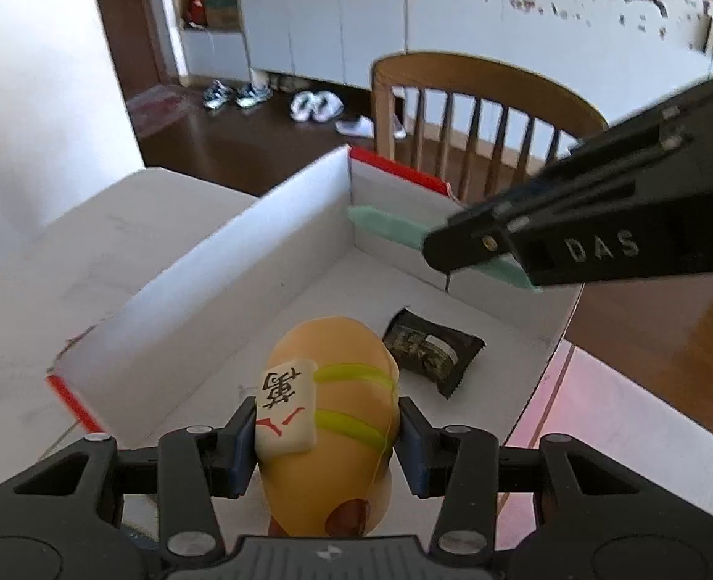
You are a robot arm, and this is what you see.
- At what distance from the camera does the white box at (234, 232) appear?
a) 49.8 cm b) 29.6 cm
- b) 29.6 cm
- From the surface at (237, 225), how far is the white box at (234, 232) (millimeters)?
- 5 mm
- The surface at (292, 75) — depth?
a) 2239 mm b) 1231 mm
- a) 2239 mm
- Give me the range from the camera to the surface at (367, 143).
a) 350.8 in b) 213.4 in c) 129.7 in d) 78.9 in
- d) 78.9 in
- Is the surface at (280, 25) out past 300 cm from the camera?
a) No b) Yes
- a) No
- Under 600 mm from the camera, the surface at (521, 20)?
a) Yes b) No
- b) No
